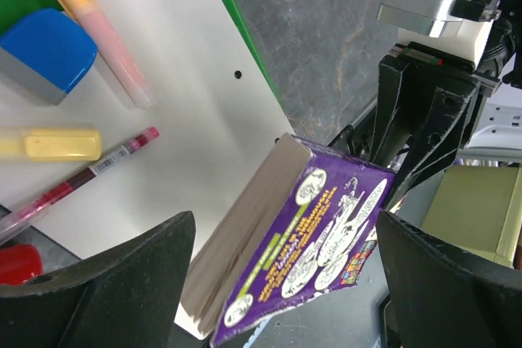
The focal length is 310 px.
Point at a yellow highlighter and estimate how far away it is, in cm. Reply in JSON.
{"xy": [5, 144], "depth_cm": 19.5}
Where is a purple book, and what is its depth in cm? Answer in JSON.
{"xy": [319, 242], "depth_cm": 22.2}
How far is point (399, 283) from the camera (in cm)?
11.6
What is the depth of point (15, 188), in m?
0.214
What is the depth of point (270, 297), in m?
0.212
